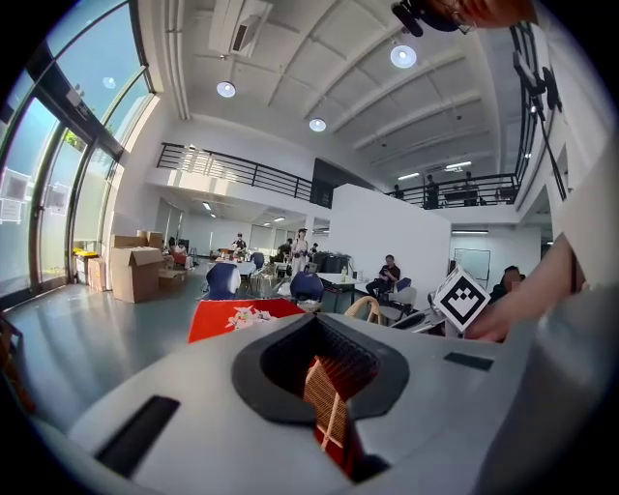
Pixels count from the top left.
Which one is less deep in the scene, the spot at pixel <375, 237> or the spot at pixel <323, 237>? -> spot at pixel <375, 237>
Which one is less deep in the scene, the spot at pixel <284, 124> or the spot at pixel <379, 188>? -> spot at pixel <284, 124>
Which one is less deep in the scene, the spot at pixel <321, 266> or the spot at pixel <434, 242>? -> spot at pixel <434, 242>
